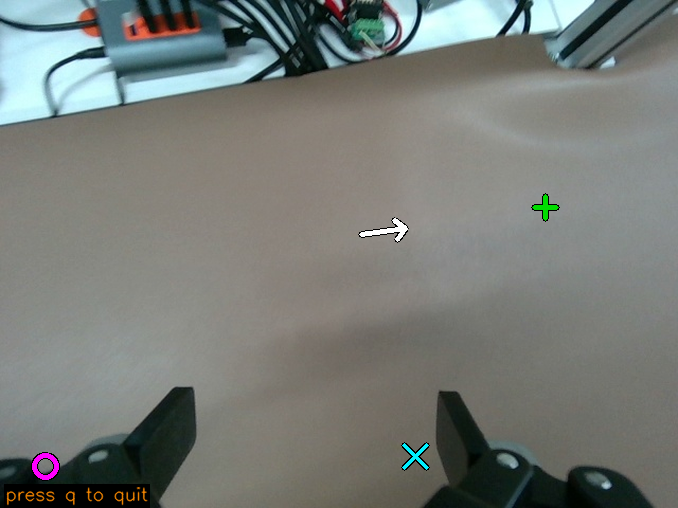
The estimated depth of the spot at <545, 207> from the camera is 39.3 cm.
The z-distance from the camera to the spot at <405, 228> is 36.6 cm.
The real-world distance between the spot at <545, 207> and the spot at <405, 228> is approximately 14.3 cm.
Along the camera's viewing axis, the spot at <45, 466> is 29.3 cm out.
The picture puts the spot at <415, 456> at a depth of 33.7 cm.
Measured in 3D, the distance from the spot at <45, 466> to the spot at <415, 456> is 27.8 cm.
